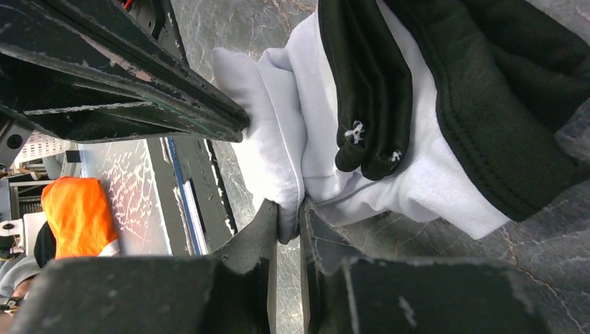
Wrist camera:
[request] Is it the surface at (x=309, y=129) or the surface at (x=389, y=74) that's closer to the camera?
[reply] the surface at (x=389, y=74)
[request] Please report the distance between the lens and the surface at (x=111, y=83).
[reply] 9.5 centimetres
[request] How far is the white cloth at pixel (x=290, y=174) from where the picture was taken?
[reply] 12.5 centimetres
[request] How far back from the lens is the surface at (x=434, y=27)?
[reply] 9.7 centimetres
